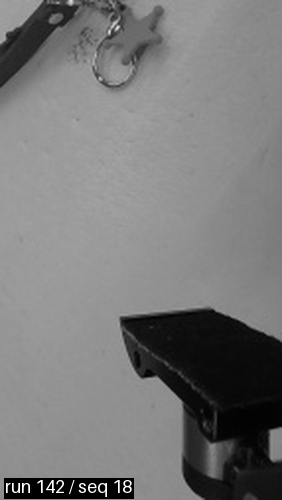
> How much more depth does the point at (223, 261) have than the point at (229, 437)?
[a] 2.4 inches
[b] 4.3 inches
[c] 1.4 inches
[b]
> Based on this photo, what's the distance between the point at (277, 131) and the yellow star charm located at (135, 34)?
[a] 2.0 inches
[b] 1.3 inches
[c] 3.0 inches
[c]
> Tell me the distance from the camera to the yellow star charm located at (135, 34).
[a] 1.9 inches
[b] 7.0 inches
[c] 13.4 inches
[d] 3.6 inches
[b]
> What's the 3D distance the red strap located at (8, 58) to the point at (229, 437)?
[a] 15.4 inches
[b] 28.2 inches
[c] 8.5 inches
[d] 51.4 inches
[c]
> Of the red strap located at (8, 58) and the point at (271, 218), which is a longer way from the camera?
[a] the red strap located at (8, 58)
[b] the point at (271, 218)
[a]
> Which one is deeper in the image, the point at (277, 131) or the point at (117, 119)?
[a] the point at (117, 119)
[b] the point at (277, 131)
[a]
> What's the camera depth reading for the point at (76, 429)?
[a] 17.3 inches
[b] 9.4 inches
[b]
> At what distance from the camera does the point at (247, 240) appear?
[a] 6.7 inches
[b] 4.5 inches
[a]
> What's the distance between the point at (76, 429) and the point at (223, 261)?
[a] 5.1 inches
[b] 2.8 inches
[a]
